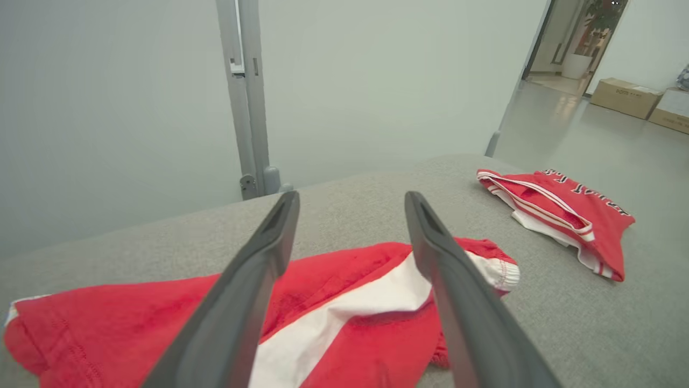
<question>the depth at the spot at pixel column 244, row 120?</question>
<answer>Approximately 21.4 in.</answer>
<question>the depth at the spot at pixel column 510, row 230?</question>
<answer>Approximately 13.2 in.</answer>
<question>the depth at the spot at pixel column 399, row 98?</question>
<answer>Approximately 28.3 in.</answer>
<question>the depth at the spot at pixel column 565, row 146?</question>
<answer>Approximately 74.2 in.</answer>
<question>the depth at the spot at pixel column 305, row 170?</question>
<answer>Approximately 27.5 in.</answer>
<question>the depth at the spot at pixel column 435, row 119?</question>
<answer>Approximately 32.7 in.</answer>
